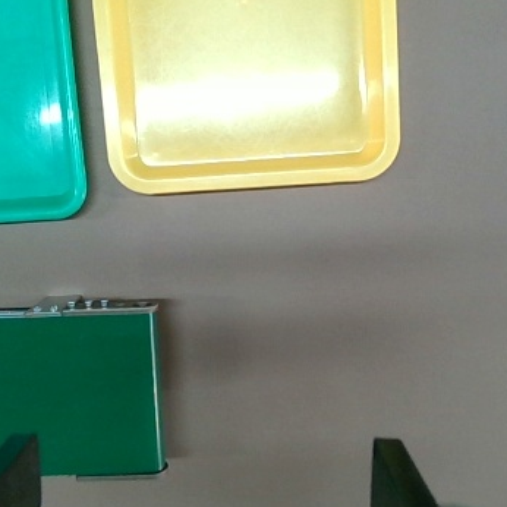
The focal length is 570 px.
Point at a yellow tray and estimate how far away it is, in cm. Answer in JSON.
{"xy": [242, 37], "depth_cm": 52.4}
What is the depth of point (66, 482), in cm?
59.0
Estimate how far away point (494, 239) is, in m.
0.553
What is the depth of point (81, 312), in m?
0.493
